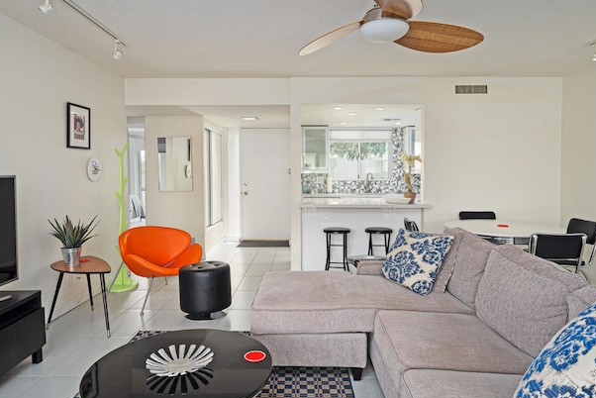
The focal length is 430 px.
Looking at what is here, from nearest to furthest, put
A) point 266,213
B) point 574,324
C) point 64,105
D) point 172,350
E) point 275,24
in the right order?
point 574,324 < point 172,350 < point 275,24 < point 64,105 < point 266,213

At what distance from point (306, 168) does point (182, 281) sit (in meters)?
4.57

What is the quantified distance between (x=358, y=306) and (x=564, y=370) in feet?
5.24

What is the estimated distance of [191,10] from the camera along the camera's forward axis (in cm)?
311

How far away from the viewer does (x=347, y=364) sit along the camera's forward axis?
2.70m

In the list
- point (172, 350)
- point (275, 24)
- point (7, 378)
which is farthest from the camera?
point (275, 24)

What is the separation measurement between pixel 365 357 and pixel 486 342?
0.80 m

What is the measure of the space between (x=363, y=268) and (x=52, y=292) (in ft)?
9.18

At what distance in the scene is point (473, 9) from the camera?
313cm

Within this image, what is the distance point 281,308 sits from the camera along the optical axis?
2755 mm

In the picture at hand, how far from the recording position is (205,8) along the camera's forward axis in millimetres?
3077

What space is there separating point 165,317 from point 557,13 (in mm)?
4095

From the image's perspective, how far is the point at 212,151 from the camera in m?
7.52

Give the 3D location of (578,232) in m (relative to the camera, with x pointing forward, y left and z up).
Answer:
(4.29, -2.76, -0.33)

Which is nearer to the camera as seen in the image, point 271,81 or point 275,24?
point 275,24

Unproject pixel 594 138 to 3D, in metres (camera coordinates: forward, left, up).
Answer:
(4.80, -3.26, 0.67)

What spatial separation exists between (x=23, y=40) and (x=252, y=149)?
5.02 meters

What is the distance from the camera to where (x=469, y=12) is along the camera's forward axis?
319 centimetres

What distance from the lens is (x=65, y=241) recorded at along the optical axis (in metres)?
3.62

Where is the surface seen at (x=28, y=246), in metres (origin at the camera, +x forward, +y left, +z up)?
(3.54, 2.23, -0.39)

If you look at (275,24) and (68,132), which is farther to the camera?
(68,132)

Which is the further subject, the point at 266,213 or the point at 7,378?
the point at 266,213

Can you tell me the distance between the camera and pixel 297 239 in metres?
5.41
